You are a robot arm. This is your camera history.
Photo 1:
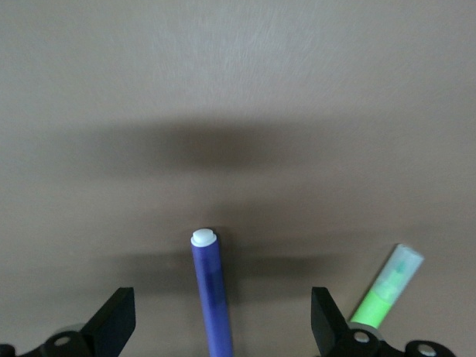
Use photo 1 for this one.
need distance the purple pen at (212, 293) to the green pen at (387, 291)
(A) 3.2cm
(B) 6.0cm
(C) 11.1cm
C
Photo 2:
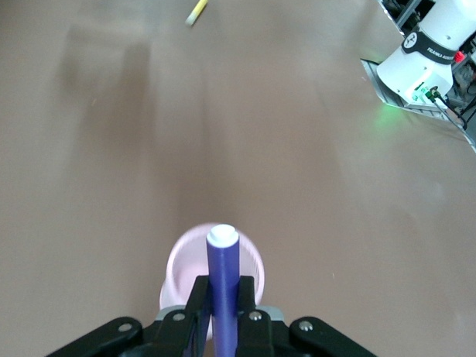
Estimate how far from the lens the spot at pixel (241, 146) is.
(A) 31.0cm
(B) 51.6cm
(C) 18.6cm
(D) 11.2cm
B
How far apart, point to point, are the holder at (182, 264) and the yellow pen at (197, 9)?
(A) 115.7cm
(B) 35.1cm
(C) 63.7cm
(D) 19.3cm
C
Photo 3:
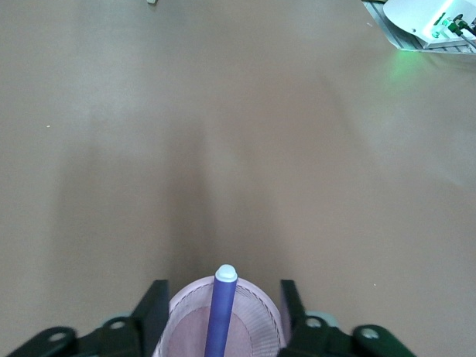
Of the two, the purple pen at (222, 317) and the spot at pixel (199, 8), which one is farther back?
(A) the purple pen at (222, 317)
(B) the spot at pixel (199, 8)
B
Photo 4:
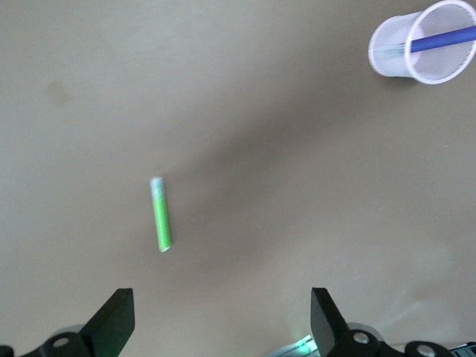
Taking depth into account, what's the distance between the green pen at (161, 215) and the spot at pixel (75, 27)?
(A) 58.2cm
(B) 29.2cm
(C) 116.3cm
B
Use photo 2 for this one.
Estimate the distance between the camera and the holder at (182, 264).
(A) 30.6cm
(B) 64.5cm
A
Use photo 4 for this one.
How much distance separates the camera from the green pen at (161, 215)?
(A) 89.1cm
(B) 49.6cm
B
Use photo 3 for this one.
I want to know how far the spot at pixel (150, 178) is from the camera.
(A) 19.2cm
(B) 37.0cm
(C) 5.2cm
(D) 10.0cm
B
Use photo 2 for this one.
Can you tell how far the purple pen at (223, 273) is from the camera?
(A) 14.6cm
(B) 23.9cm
A
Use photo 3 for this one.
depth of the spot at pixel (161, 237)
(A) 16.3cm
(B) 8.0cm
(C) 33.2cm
C
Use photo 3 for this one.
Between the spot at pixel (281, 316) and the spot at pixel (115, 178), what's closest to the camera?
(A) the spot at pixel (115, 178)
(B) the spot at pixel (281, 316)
B
